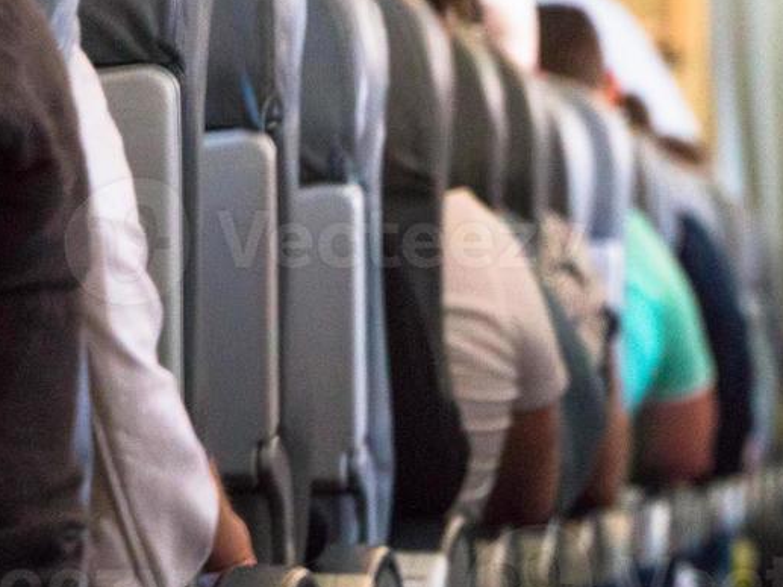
depth reading for the person in white shirt near 502,368 - 4.73 metres
the spot at 480,371 or the spot at 258,88 nearer camera - the spot at 258,88
depth at the seat back near 344,245 - 4.20 metres
estimated depth of the spot at 277,537 - 4.07 metres
the spot at 258,96 observed depth - 3.97 metres
